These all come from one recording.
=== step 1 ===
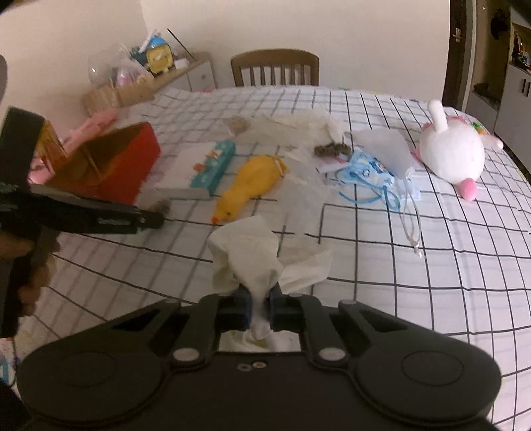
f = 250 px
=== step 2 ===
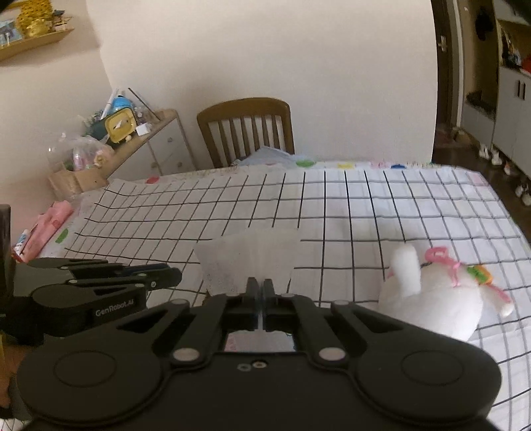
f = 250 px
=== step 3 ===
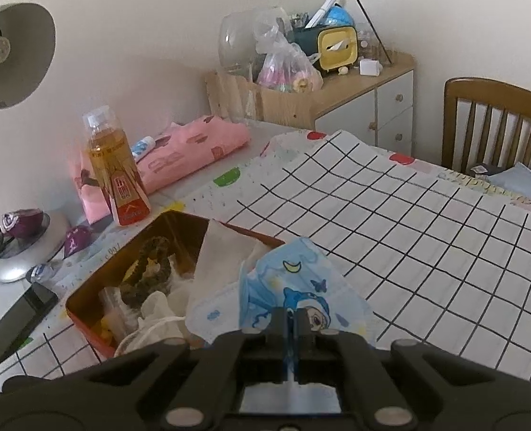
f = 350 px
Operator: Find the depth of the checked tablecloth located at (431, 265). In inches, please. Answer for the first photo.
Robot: 8.0
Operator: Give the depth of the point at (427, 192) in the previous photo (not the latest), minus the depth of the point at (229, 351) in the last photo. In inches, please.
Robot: 10.6
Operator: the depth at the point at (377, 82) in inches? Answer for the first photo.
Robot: 40.5
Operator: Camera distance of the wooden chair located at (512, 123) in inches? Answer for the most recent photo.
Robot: 34.2
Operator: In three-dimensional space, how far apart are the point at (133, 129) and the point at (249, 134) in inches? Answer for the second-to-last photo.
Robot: 21.7
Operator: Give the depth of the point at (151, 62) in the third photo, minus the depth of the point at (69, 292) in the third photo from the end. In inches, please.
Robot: 21.8
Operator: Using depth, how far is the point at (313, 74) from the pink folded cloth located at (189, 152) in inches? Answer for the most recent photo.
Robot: 15.7
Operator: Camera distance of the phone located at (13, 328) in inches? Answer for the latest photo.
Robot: 15.0
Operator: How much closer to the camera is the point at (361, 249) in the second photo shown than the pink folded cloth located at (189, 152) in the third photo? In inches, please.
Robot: 14.6
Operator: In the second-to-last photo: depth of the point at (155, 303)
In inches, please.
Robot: 11.9
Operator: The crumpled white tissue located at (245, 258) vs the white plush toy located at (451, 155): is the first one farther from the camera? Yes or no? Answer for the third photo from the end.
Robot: No
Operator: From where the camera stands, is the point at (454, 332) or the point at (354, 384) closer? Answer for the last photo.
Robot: point at (354, 384)
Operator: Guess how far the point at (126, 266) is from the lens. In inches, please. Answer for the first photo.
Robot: 9.7
